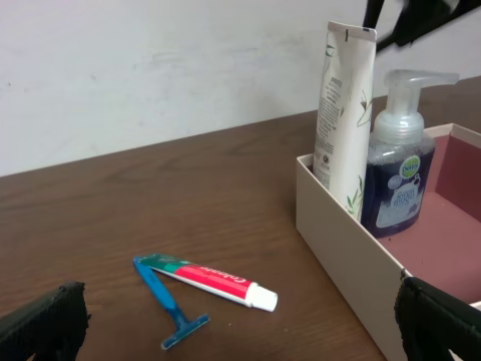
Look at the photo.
Right now, the tube seen at (228, 286) is 8.0 inches from the gripper tips.
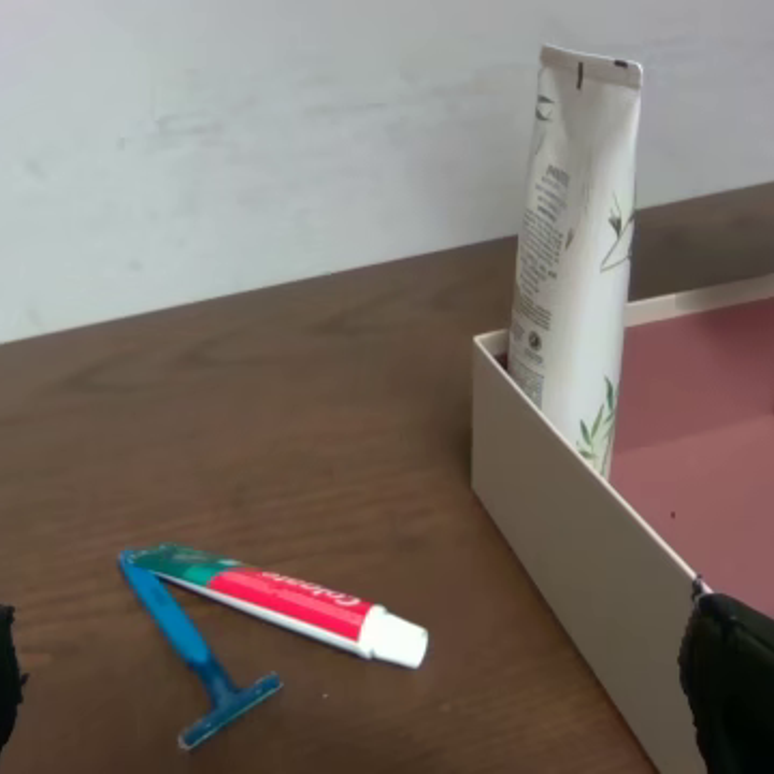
Right now, the tube seen at (299, 605) is 8.2 inches from the gripper tips.
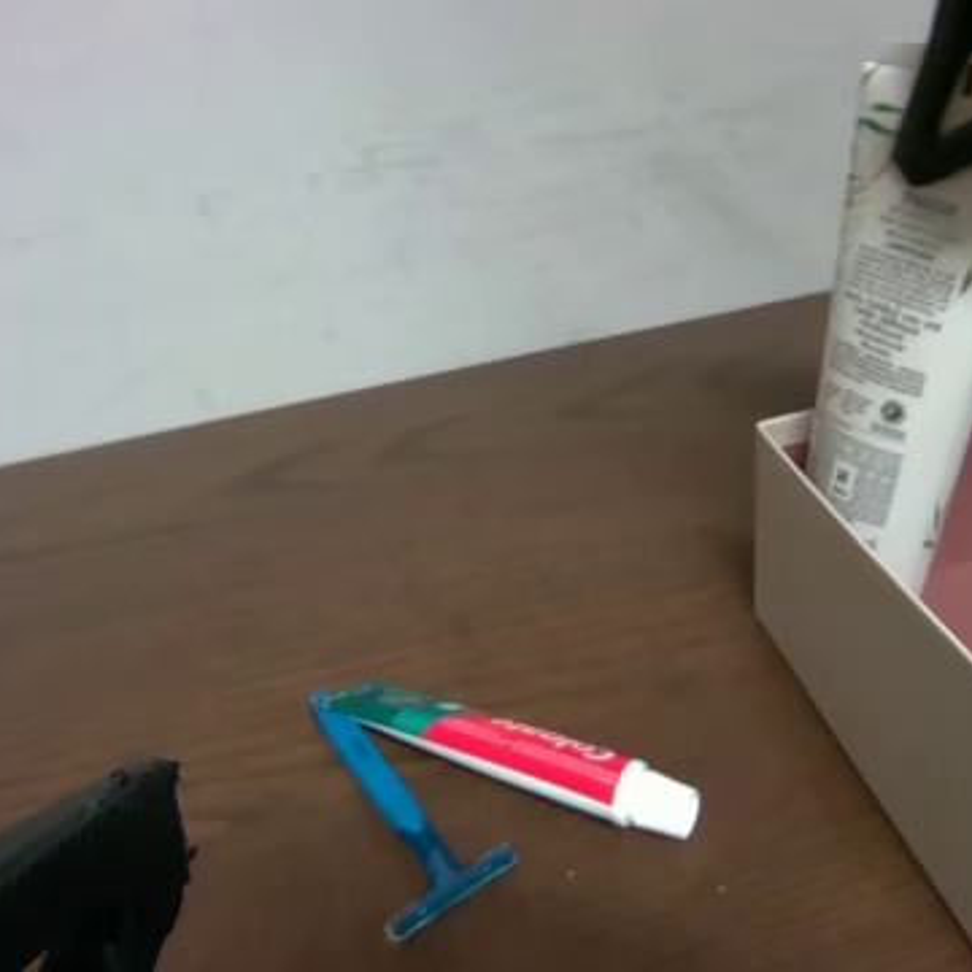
Right now, the tube seen at (568, 770) is 8.0 inches from the gripper tips.
